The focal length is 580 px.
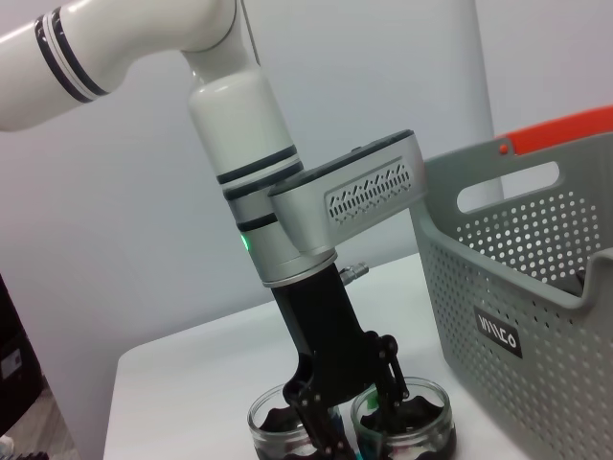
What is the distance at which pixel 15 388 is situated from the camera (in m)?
0.927

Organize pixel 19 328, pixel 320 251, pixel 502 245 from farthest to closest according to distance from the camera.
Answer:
1. pixel 19 328
2. pixel 502 245
3. pixel 320 251

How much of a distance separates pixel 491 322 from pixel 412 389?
0.350ft

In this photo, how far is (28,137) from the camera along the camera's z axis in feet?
2.381

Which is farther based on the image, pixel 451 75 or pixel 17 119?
pixel 451 75

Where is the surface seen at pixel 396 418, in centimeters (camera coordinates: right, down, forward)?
(6.1, 13.7, 42.6)

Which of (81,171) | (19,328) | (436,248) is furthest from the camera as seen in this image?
(19,328)

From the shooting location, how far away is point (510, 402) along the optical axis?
41.6 cm

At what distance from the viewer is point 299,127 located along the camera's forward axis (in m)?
0.805

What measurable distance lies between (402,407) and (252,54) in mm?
511

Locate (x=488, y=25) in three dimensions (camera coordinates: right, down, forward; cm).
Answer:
(24.1, -28.2, 80.0)

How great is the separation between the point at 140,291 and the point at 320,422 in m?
0.476

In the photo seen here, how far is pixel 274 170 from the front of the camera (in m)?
0.390

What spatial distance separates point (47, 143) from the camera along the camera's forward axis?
0.732 m

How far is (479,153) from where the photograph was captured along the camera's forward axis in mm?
563

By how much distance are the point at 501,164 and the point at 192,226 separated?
1.384 ft

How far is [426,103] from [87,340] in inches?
22.89

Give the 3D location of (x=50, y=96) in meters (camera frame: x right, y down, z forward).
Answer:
(-0.176, -0.091, 0.394)

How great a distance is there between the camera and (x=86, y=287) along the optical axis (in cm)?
78.6

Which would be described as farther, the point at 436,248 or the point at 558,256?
the point at 558,256

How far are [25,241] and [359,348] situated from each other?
21.03 inches

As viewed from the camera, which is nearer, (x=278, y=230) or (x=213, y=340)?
(x=278, y=230)

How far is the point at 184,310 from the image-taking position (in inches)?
32.48
